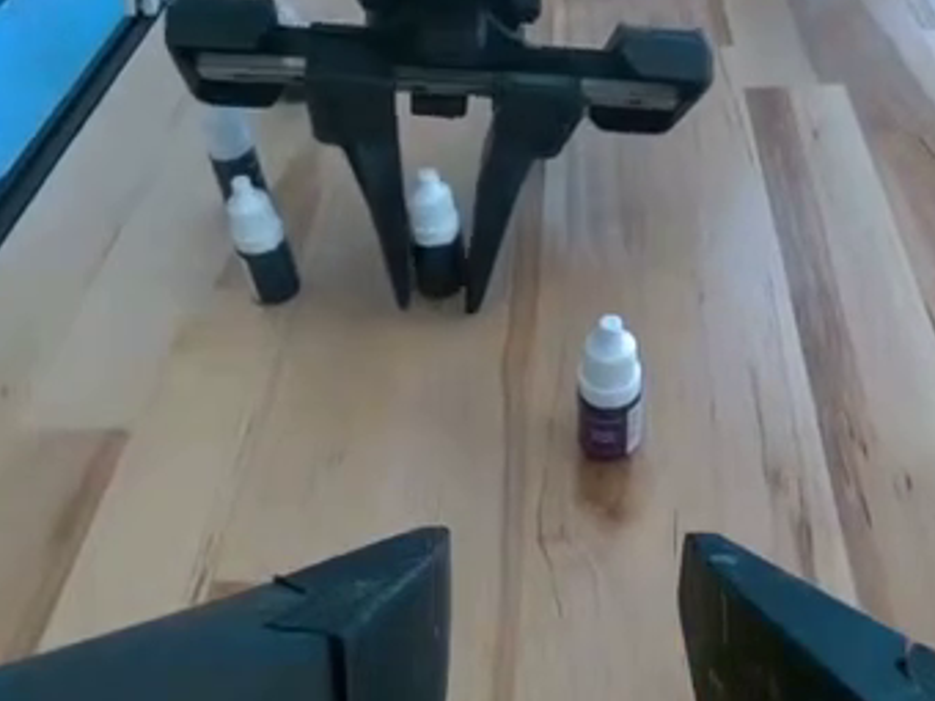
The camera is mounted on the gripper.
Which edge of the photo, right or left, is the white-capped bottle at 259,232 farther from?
right

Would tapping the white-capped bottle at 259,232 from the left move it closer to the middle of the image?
yes

